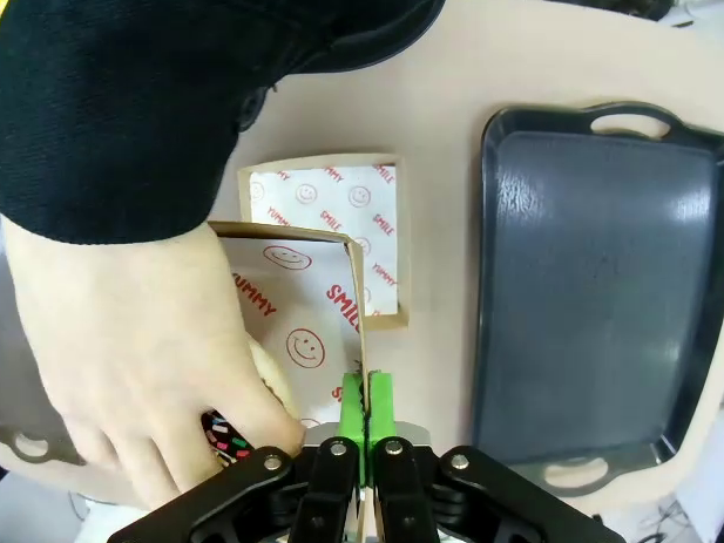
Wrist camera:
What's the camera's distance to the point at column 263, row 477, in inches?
about 4.2in
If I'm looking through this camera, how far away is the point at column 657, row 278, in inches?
about 13.8in
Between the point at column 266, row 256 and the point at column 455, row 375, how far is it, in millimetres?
about 294mm
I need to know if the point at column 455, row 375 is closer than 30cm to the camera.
nope
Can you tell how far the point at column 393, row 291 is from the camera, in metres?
about 0.374m
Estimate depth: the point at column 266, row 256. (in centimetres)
about 15.7cm
